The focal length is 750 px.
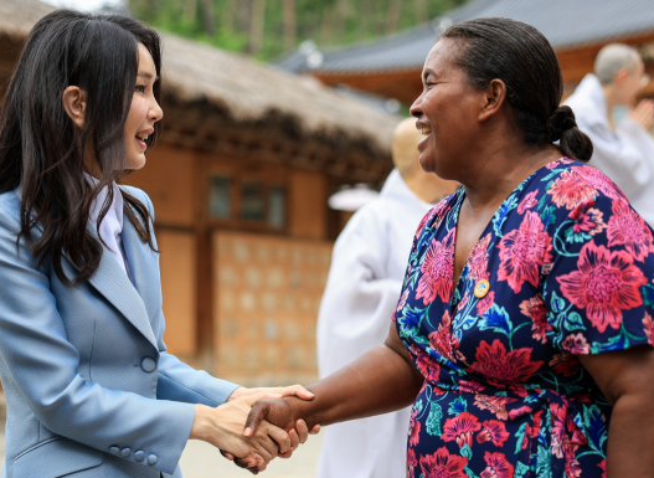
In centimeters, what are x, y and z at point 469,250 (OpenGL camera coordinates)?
(28, -2, -148)

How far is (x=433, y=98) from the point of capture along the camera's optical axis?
1.52 m

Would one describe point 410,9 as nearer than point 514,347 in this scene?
No

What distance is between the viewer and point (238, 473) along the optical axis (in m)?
4.90

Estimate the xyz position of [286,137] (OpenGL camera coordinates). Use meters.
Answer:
(-0.44, 1.10, -8.18)

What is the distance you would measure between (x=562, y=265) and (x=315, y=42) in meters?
30.3

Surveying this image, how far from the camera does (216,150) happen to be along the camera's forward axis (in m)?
8.38

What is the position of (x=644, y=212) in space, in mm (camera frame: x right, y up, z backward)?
(1554, 127, -3656)

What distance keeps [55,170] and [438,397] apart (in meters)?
0.86

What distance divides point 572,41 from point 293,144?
347 inches

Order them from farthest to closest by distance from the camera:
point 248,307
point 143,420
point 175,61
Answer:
1. point 248,307
2. point 175,61
3. point 143,420

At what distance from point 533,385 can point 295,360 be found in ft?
27.1

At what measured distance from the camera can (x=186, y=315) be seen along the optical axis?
8414 millimetres

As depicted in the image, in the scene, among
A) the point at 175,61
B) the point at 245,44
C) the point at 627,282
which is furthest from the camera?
the point at 245,44

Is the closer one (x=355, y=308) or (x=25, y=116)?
(x=25, y=116)

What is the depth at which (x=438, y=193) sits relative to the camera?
286 cm

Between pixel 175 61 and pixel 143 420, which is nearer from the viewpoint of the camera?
pixel 143 420

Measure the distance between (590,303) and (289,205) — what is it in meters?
8.47

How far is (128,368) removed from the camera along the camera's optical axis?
1518 millimetres

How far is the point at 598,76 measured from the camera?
381 cm

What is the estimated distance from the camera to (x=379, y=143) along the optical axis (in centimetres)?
918

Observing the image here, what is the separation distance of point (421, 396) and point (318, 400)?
1.28 ft

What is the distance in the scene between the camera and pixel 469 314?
4.41 ft
